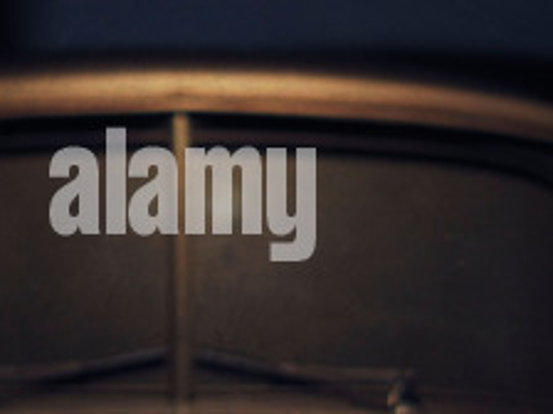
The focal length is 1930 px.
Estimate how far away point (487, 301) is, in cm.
207.0
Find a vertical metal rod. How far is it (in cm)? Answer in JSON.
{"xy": [181, 279], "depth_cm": 203.7}
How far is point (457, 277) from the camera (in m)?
2.072
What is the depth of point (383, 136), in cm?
207.3
